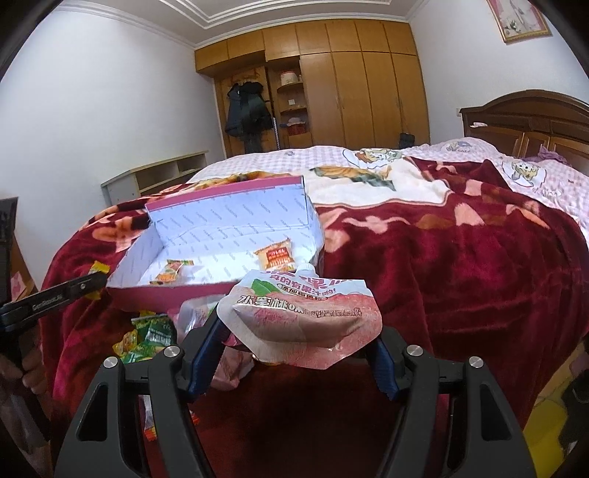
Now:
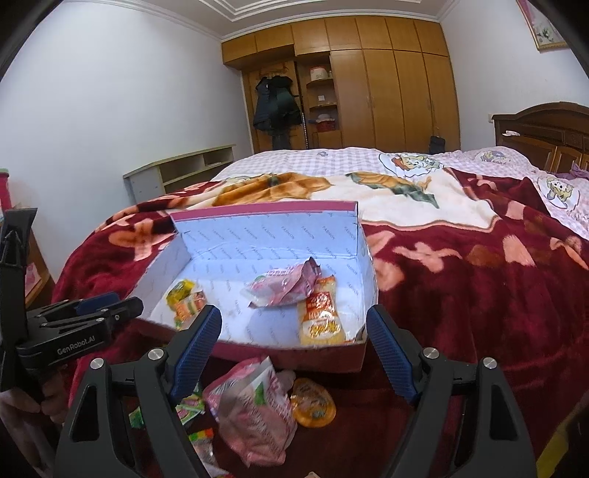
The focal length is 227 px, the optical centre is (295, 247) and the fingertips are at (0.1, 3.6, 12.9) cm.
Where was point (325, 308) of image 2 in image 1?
[283, 257]
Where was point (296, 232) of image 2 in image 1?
[255, 208]
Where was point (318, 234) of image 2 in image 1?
[274, 208]
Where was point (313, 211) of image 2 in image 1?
[267, 188]
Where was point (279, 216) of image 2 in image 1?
[240, 195]
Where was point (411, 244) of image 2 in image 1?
[361, 217]
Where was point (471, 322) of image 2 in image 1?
[414, 268]
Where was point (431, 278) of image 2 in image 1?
[375, 237]
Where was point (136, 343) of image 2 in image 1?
[119, 318]
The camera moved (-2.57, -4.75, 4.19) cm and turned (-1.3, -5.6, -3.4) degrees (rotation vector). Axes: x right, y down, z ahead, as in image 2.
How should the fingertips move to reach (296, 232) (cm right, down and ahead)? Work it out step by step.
Same point in image 1: (255, 208)
Lens distortion: small
Corrected for the turn = (255, 208) rotated by (1.3, 5.6, 3.4) degrees = (280, 202)
Parallax in y = 202 − 232 = -30 px
Pixels from centre = 202 − 247 = -45 px
Depth = (focal length × move down − pixels from centre × move ahead) ÷ parallax = (227 × (-4.75) − (-45) × 4.19) ÷ (-30) = (-1078.25 − (-188.55)) ÷ (-30) = -889.7 ÷ (-30) = 29.7 cm
Right of the camera = (x − centre x) × depth ÷ focal length = (296 − 295) × 29.7 ÷ 227 = 0.1 cm
Down from the camera = (y − centre y) × depth ÷ focal length = (232 − 247) × 29.7 ÷ 227 = -2.0 cm
Offset = (right, down, depth) − fingertips = (0.1, -2.0, 29.7) − (0.1, 3.6, 12.9) = (0.0, -5.6, 16.8) cm
Between the fingers? no
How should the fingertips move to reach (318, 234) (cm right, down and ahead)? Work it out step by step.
Same point in image 1: (274, 208)
Lens distortion: small
Corrected for the turn = (274, 208) rotated by (1.3, 5.6, 3.4) degrees = (299, 202)
Parallax in y = 202 − 234 = -32 px
Pixels from centre = 202 − 247 = -45 px
Depth = (focal length × move down − pixels from centre × move ahead) ÷ parallax = (227 × (-4.75) − (-45) × 4.19) ÷ (-32) = (-1078.25 − (-188.55)) ÷ (-32) = -889.7 ÷ (-32) = 27.8 cm
Right of the camera = (x − centre x) × depth ÷ focal length = (318 − 295) × 27.8 ÷ 227 = 2.8 cm
Down from the camera = (y − centre y) × depth ÷ focal length = (234 − 247) × 27.8 ÷ 227 = -1.6 cm
Offset = (right, down, depth) − fingertips = (2.8, -1.6, 27.8) − (0.1, 3.6, 12.9) = (2.7, -5.2, 14.9) cm
Between the fingers? no
